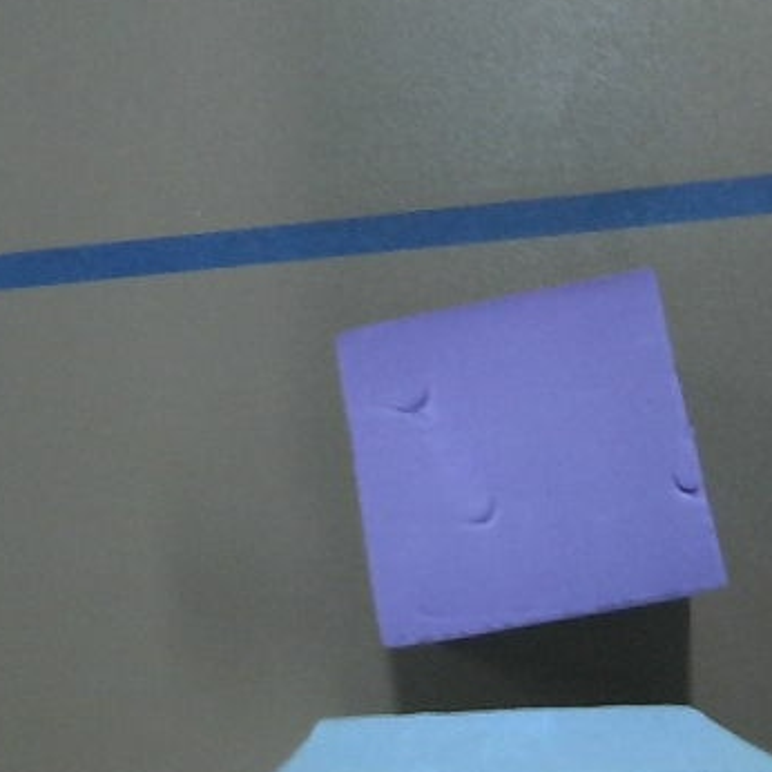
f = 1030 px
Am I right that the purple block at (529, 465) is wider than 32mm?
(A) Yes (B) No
(A)

